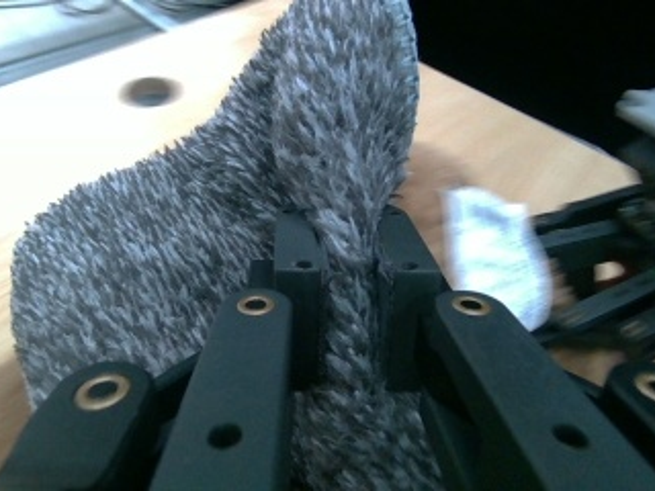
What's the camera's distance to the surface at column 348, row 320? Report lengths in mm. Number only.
89
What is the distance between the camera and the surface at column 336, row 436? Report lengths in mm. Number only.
88
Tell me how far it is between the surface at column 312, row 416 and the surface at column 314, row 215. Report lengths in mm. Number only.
42
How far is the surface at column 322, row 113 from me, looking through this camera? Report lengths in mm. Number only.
102
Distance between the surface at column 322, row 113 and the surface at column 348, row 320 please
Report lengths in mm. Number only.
47
